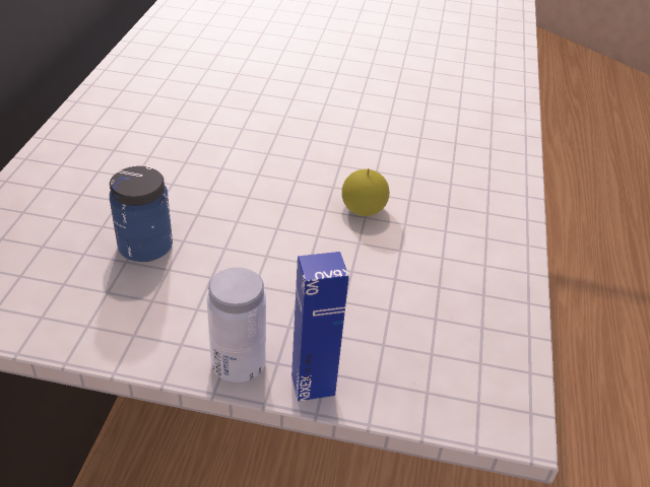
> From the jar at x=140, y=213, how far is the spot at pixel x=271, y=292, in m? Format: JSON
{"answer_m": 0.191}
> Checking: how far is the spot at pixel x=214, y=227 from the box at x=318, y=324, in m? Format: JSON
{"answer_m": 0.342}
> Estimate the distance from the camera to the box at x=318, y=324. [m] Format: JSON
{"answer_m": 0.737}
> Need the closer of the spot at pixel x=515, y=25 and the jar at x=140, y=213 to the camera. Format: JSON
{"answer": "jar at x=140, y=213"}
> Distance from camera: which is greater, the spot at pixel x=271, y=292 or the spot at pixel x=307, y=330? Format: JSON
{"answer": "spot at pixel x=271, y=292"}
